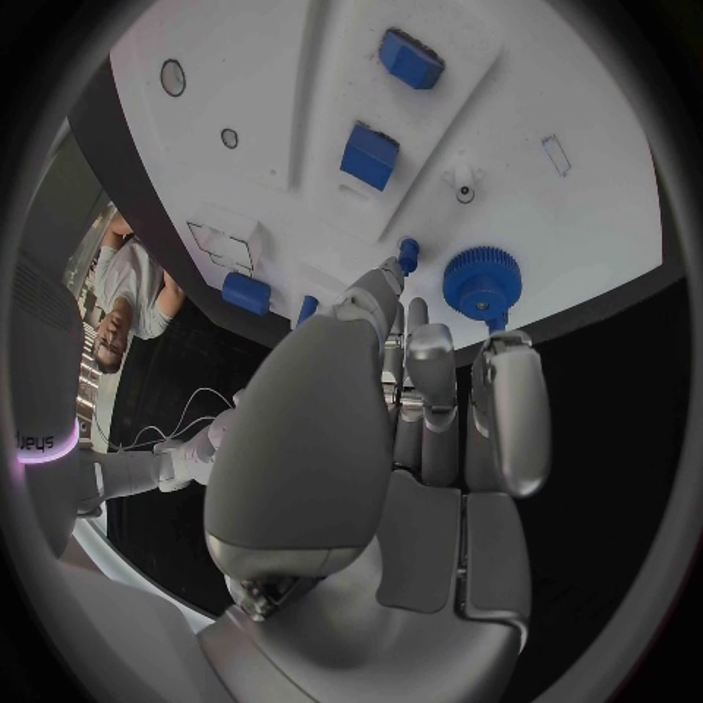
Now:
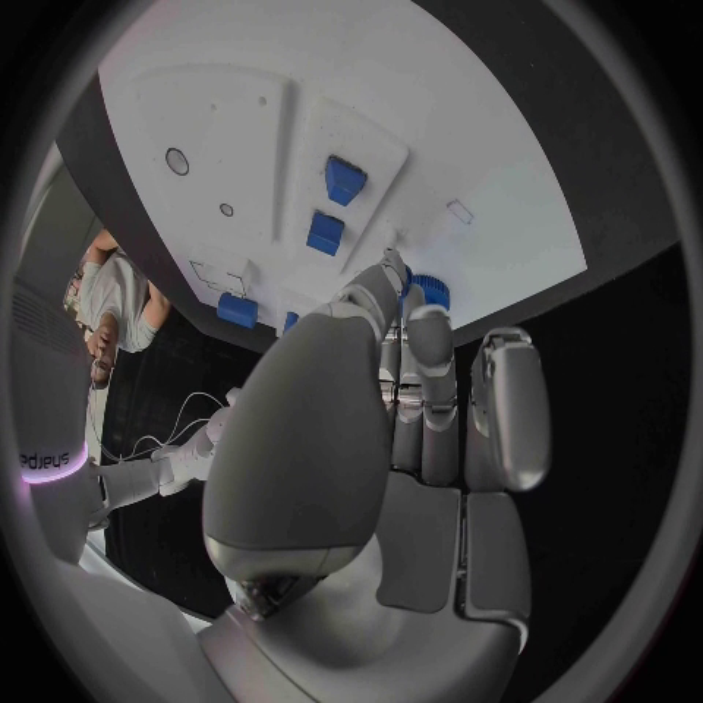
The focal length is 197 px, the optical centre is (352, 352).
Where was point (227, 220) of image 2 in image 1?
[230, 155]
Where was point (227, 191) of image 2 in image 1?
[232, 109]
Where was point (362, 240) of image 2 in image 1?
[420, 181]
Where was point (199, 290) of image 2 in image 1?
[203, 267]
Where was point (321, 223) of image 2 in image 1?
[364, 142]
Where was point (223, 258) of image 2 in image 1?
[226, 218]
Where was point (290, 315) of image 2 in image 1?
[308, 301]
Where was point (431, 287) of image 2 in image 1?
[504, 264]
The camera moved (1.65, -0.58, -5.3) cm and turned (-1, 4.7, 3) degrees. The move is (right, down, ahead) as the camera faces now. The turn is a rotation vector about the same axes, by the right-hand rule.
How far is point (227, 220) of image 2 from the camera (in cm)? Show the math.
Same point in image 1: (230, 155)
Lens distortion: too large to triangulate
Depth ≈ 12.7 cm
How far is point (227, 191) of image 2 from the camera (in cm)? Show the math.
Same point in image 1: (232, 109)
Lens distortion: too large to triangulate
Depth ≈ 10.3 cm
